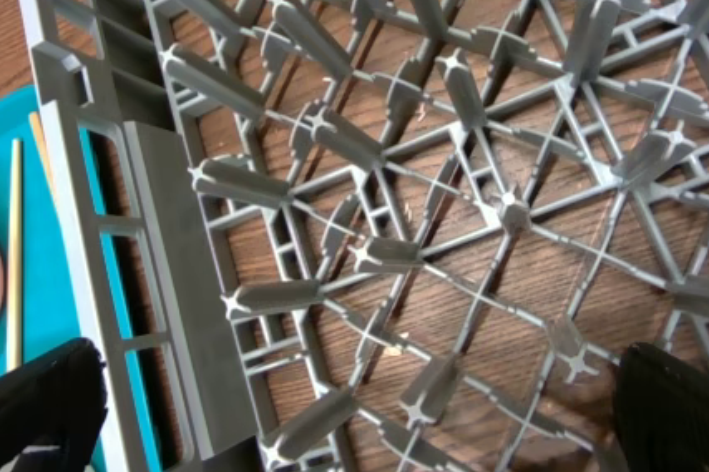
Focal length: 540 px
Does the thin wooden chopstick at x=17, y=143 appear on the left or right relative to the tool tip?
left
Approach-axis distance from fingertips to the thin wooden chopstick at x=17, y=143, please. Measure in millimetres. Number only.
258
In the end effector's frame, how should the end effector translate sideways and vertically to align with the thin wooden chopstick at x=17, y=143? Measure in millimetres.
left by 228, down by 60
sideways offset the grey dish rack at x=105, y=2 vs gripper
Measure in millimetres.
left by 143
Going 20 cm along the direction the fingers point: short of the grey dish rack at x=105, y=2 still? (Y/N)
Y.
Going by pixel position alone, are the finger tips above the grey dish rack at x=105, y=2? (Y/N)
N.
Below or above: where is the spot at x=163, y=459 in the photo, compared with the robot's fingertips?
Below.
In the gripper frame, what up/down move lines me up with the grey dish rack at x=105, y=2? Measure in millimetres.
up by 33
